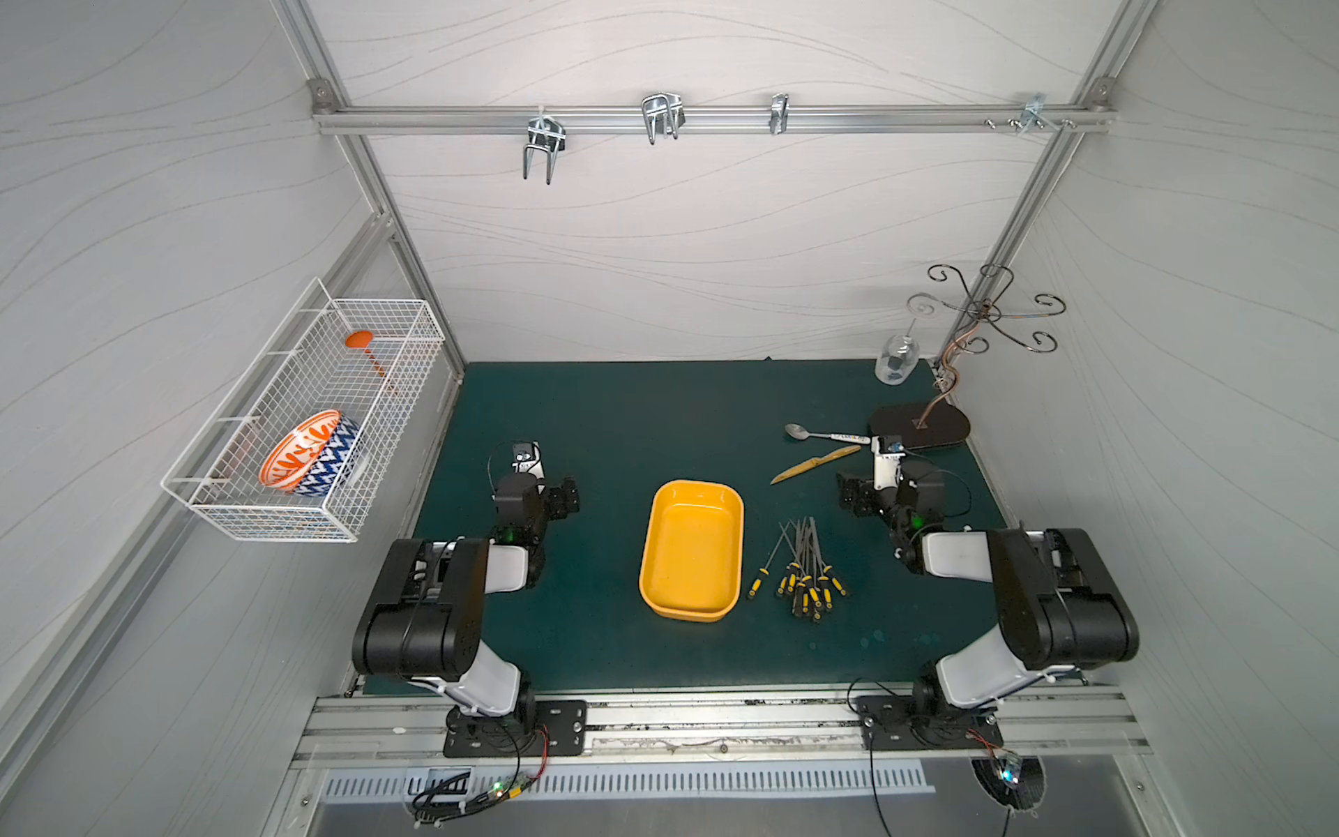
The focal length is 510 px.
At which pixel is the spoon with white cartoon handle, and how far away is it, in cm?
(791, 430), 109.5 cm
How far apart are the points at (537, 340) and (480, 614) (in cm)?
81.0
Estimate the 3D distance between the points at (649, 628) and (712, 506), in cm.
24.7
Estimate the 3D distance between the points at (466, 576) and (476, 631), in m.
0.06
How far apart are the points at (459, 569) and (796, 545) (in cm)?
61.8
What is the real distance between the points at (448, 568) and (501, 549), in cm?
10.8
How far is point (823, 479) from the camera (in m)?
1.03
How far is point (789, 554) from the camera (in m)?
0.92
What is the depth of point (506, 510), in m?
0.73
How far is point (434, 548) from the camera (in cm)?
53.8
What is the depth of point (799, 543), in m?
0.93
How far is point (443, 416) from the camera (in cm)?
119.8
